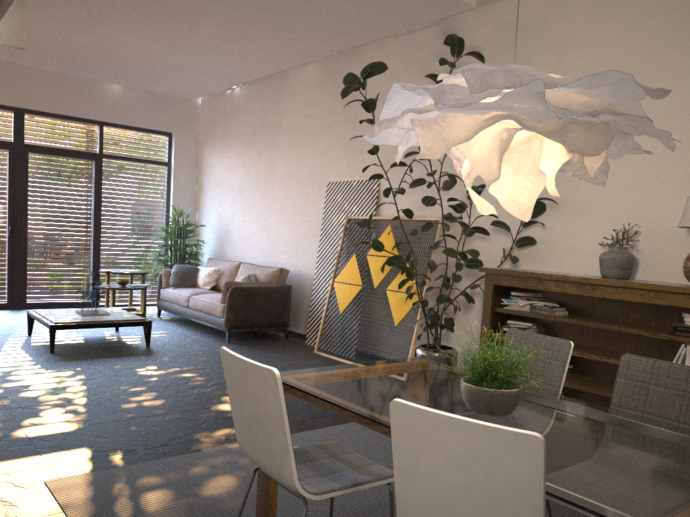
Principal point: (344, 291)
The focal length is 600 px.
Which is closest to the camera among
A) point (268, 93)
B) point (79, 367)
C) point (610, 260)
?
point (610, 260)

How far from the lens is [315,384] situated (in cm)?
255

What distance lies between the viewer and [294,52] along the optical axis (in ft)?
22.4

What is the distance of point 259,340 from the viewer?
748 cm

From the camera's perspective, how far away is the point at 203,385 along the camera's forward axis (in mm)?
5165

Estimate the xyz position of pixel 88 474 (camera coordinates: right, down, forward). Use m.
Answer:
(-1.37, 0.98, 3.19)

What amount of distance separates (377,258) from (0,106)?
236 inches

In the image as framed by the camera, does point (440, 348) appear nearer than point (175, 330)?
Yes

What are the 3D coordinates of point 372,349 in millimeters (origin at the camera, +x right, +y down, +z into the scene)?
(290, 599, 6183)

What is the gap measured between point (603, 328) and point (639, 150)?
2.17 metres

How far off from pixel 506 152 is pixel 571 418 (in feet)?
3.40

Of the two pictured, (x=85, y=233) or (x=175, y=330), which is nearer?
(x=175, y=330)

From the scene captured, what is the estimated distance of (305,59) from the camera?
7.07 meters

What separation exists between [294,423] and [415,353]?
1.65 m

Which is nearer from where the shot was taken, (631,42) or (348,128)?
(631,42)

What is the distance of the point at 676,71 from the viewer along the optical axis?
4205 millimetres

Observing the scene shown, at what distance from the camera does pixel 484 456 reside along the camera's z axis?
4.87 feet

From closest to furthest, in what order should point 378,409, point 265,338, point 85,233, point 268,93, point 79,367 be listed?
point 378,409 → point 79,367 → point 265,338 → point 268,93 → point 85,233

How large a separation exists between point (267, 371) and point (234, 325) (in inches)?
211

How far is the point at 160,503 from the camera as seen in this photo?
290 cm

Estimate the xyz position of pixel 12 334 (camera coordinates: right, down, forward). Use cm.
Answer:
(-385, 50, 691)

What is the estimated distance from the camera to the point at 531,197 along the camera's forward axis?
2073 millimetres

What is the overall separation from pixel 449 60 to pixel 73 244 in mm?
6438
